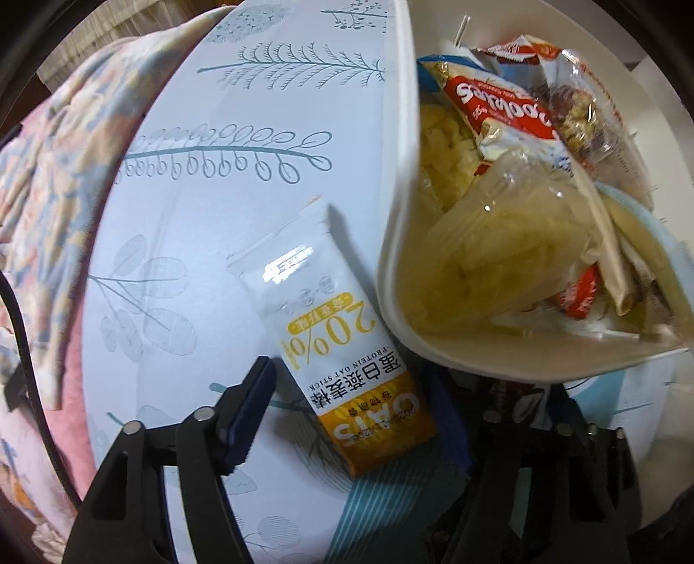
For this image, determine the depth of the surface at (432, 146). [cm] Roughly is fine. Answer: around 10cm
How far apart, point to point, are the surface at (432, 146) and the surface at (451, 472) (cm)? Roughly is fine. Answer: around 16cm
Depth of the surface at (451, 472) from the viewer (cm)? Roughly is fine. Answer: around 11cm
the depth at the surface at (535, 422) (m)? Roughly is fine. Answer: around 0.09m
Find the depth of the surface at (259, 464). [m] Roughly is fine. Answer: around 0.11m
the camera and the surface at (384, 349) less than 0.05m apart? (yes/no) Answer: no
